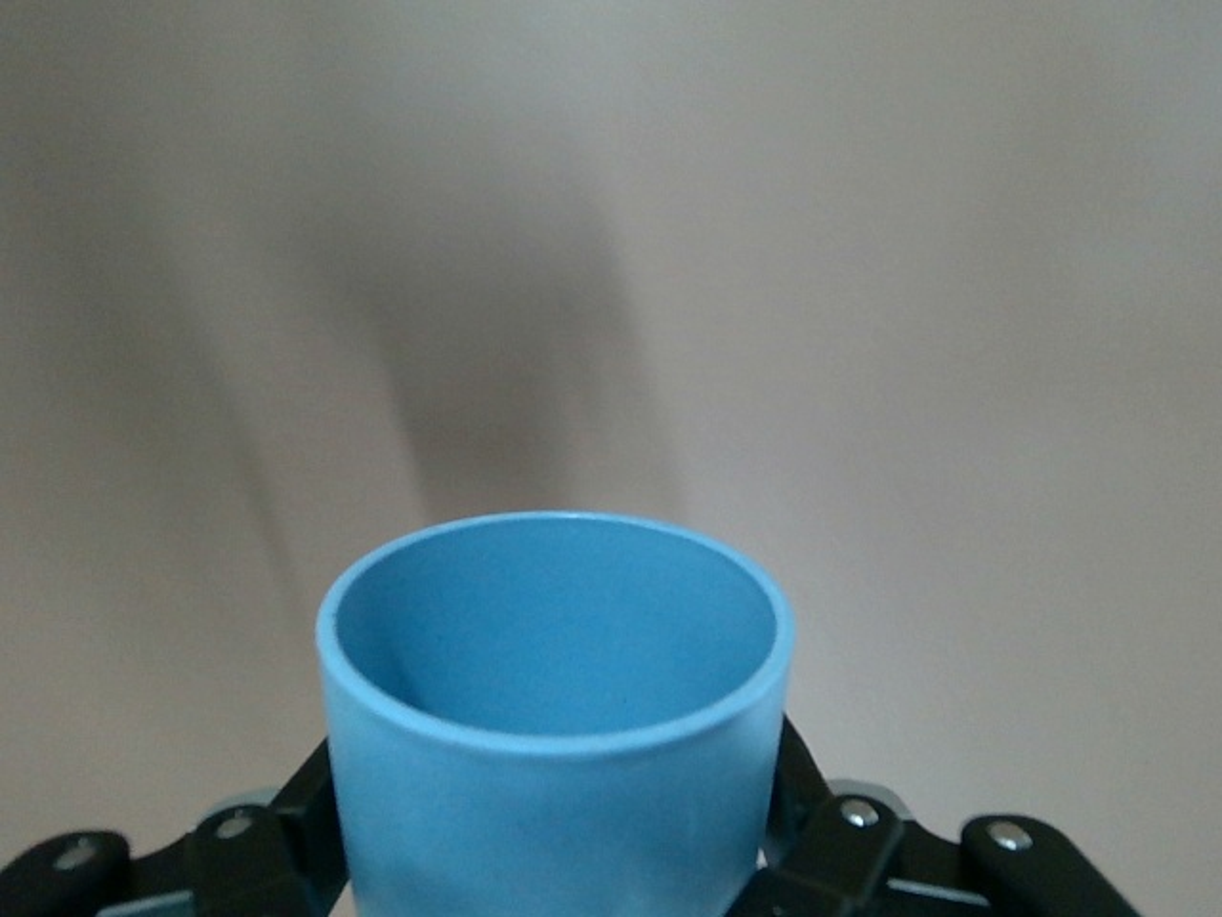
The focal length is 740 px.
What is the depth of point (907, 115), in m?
0.326
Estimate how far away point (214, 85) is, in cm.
33.0
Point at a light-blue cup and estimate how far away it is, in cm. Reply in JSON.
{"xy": [554, 686], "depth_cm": 15.6}
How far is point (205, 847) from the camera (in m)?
0.105
